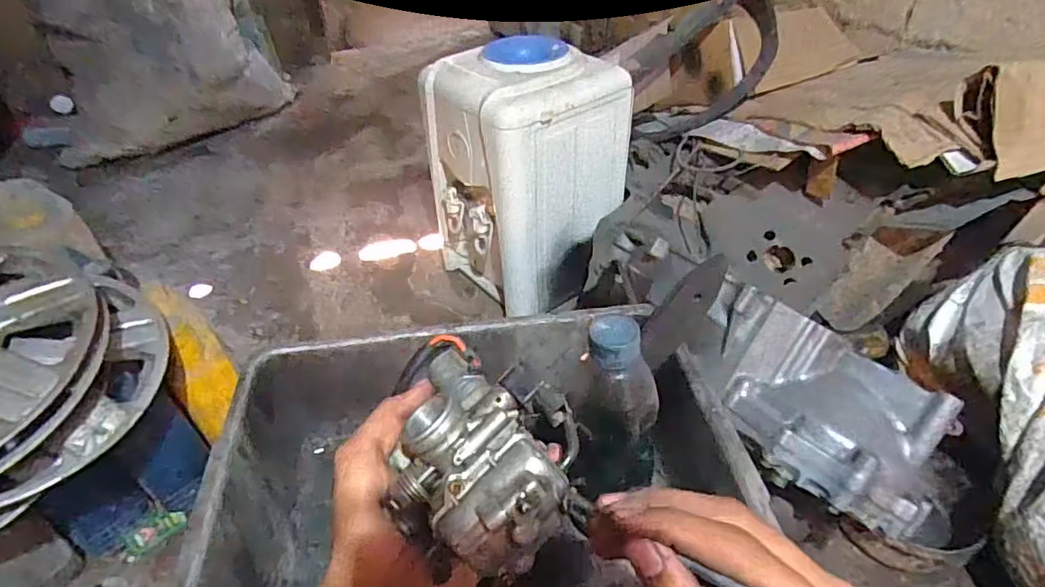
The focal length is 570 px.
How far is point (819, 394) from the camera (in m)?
0.577
